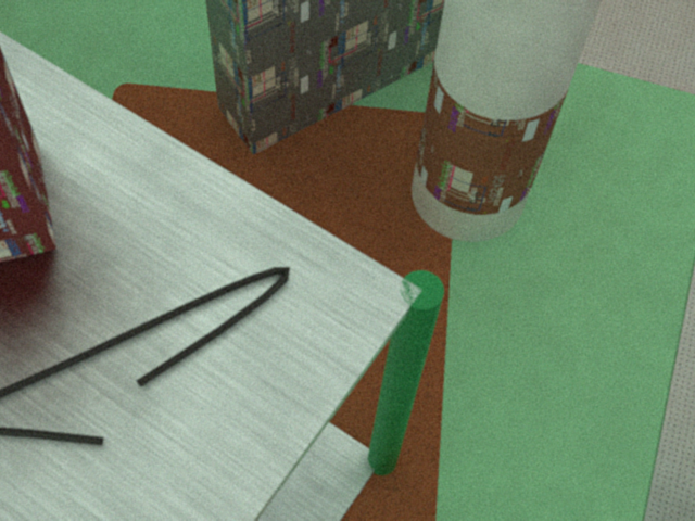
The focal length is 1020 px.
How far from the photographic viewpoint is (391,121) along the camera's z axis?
826 mm

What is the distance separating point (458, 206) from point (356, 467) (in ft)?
0.652

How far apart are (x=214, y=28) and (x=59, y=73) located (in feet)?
0.767

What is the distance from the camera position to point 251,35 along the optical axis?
2.244ft

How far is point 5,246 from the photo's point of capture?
452mm

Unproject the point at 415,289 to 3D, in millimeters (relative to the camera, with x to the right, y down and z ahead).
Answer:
(31, 13, 464)

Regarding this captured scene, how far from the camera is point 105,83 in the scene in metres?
0.834

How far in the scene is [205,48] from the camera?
85.5 cm

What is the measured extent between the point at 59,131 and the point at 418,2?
36.1cm

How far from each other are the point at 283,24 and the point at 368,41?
0.098m

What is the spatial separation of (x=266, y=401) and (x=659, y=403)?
0.383 meters

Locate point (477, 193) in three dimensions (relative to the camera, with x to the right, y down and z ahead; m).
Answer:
(0.090, -0.047, 0.716)

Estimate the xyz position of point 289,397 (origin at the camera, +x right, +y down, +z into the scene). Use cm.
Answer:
(-2.5, 5.9, 43.7)

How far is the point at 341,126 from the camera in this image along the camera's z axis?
2.696 feet

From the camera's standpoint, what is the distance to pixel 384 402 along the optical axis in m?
0.573

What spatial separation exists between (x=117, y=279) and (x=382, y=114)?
0.412 meters

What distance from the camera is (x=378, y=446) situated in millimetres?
639

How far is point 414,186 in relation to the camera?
0.779 metres
